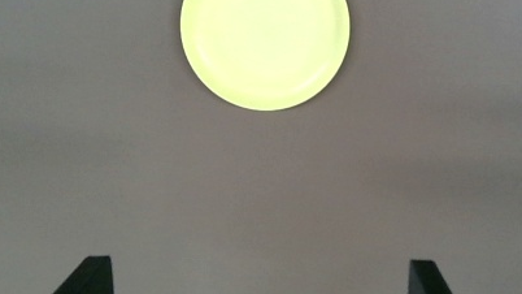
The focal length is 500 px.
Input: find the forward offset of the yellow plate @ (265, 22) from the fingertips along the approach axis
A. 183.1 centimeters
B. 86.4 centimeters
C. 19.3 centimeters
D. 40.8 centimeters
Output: D
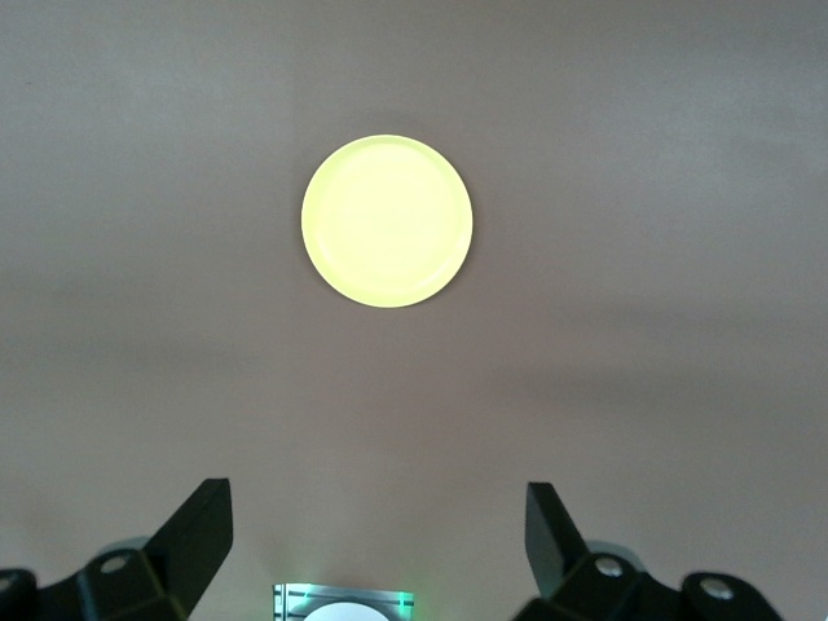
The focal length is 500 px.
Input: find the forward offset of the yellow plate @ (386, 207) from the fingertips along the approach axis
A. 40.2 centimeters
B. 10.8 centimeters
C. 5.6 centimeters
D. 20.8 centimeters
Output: A
